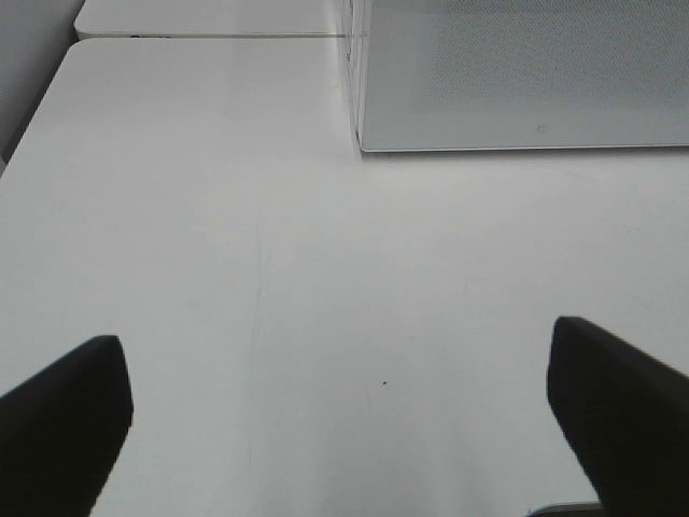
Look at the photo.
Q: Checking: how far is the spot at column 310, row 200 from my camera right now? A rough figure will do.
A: Around 0.49 meters.
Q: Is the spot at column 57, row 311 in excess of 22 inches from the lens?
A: no
